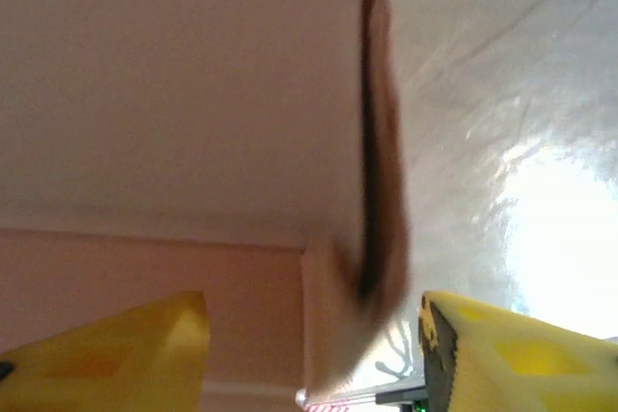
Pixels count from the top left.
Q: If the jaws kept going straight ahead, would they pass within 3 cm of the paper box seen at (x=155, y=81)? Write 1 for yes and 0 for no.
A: 0
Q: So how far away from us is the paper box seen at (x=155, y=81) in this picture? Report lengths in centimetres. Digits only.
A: 7.5
